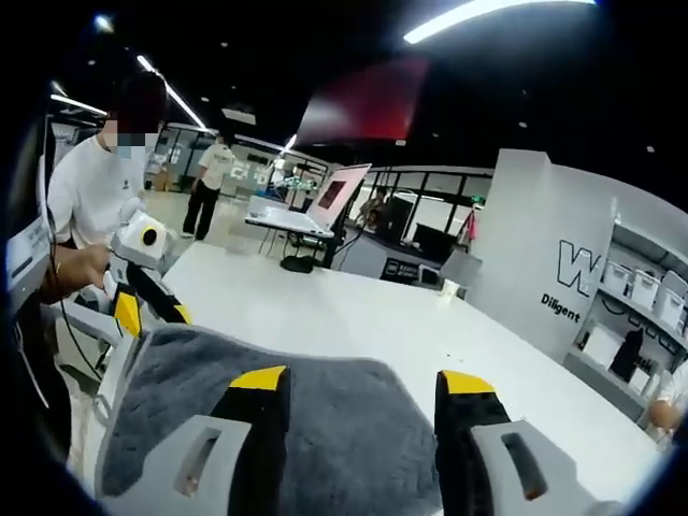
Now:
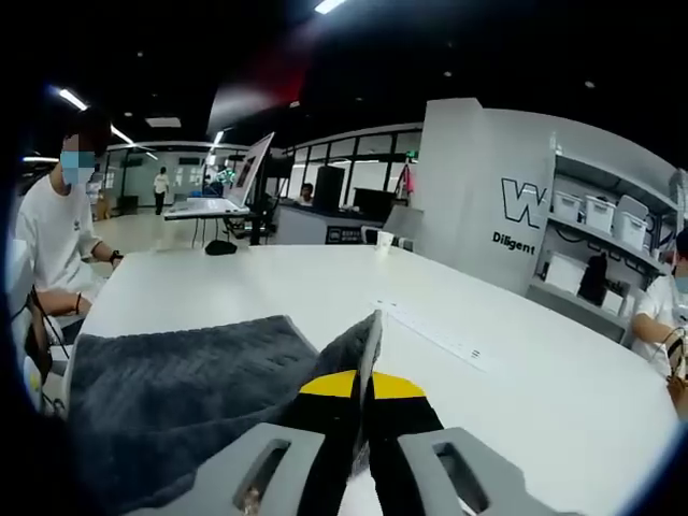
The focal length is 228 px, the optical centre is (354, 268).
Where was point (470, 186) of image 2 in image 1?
[529, 243]
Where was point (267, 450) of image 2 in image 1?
on the gripper
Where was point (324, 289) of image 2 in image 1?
[398, 331]
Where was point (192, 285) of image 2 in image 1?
[273, 299]
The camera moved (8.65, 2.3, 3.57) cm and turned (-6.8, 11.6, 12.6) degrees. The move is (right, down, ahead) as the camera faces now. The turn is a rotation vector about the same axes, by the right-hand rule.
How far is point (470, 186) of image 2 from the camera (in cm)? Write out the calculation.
Match in image 1: (529, 243)
Lens distortion: too large to triangulate
Depth ≈ 221.1 cm
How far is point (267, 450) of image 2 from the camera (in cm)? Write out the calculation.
Match in image 1: it moves with the camera, so can't triangulate
Depth ≈ 4.5 cm
